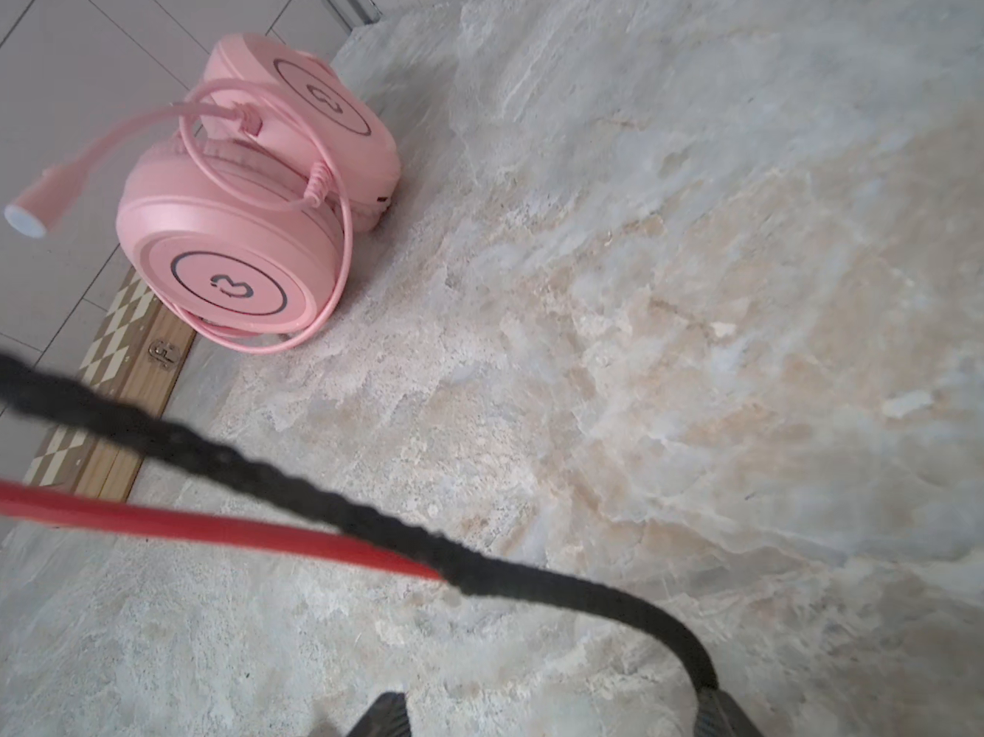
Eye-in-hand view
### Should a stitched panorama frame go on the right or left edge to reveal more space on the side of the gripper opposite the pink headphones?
Right

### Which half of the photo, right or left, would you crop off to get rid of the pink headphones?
Left

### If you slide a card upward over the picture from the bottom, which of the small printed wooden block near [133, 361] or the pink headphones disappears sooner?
The small printed wooden block

